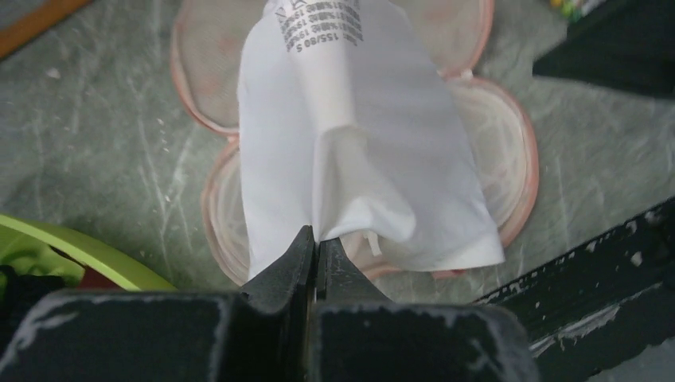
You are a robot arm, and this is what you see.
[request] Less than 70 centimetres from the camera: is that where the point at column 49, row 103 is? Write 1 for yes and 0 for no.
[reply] 1
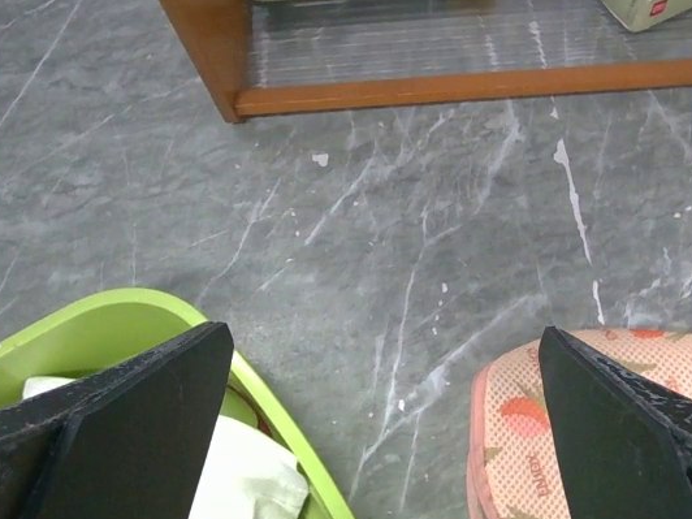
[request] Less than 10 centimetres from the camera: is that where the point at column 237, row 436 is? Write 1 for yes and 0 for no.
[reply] 0
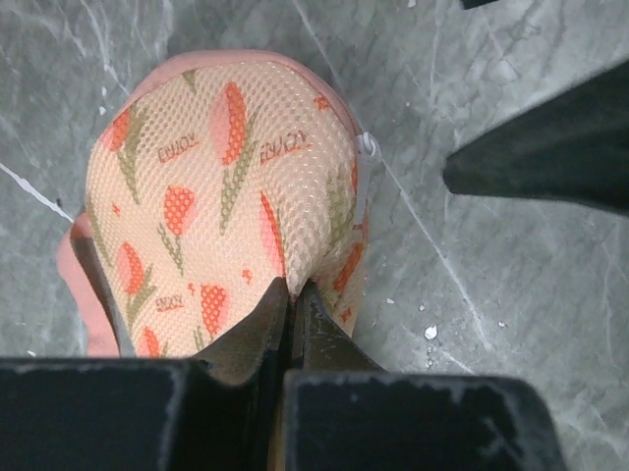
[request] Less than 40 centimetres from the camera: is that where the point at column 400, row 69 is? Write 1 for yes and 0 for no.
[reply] 1
